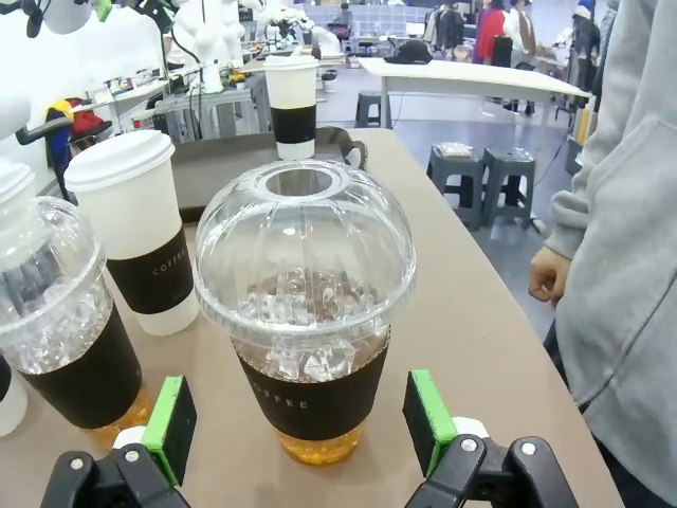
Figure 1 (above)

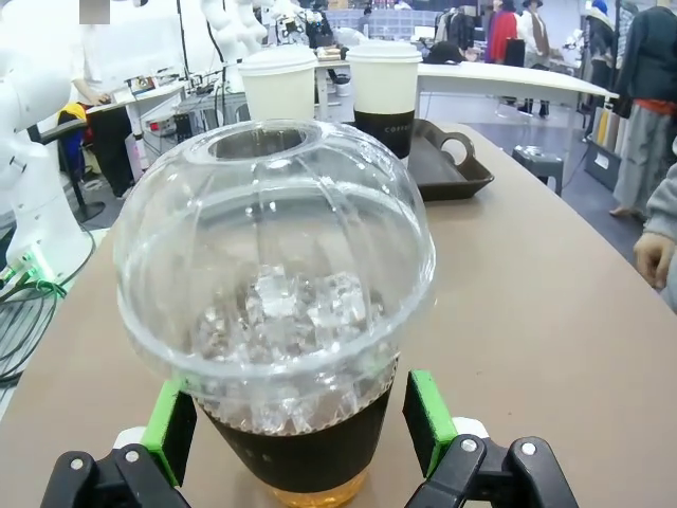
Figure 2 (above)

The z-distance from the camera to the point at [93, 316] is twelve inches.
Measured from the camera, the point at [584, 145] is one hundred thirty-one inches away.
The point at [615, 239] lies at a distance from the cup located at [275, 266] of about one hundred one inches.
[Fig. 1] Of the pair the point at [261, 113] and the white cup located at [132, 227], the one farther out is the point at [261, 113].
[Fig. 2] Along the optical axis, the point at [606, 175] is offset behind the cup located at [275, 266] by ninety-six inches.
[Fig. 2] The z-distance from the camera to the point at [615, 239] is seventy-seven inches.
